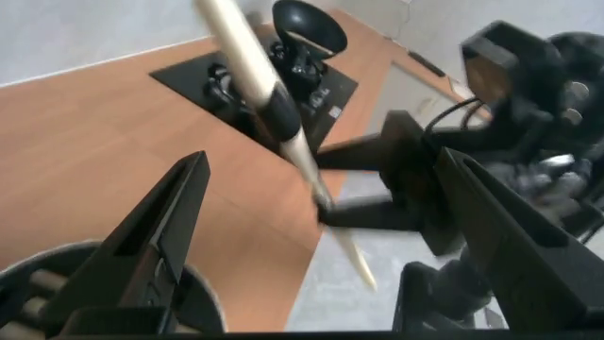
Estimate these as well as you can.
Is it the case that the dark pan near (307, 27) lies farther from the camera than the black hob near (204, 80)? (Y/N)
Y
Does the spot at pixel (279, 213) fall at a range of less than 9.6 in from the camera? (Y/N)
N
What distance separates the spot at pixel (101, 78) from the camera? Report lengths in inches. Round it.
about 24 in
